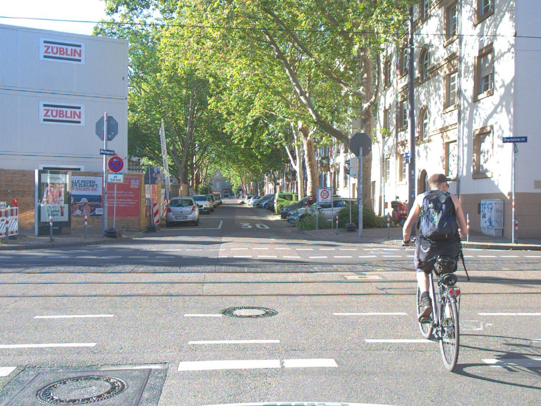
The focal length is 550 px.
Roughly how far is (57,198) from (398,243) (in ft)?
42.2

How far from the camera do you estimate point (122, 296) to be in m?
8.86

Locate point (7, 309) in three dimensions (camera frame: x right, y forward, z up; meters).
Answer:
(-3.65, 7.63, -1.40)

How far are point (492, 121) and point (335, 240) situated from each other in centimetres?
811

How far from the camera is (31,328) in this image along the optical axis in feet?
21.4

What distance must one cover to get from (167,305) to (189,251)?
846 centimetres

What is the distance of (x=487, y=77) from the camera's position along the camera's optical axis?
23.4 m

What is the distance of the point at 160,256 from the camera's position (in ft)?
48.8

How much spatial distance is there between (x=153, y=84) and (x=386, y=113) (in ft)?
98.4

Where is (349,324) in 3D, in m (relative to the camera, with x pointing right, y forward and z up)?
(0.97, 6.67, -1.42)

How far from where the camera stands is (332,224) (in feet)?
81.1

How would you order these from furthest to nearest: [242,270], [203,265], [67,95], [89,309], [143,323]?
[67,95]
[203,265]
[242,270]
[89,309]
[143,323]

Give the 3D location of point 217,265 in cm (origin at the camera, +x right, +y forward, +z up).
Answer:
(-126, 1307, -142)

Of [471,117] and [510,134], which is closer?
[510,134]

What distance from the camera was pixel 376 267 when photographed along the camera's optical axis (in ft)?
41.7

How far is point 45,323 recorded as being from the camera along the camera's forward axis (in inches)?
264

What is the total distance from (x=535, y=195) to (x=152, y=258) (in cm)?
1437

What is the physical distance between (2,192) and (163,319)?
64.8 feet

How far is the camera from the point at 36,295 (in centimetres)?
881

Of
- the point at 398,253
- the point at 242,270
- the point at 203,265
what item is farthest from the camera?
the point at 398,253

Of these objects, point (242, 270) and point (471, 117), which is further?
point (471, 117)

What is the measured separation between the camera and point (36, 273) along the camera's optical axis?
11535 millimetres

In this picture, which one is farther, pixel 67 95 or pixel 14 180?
pixel 67 95
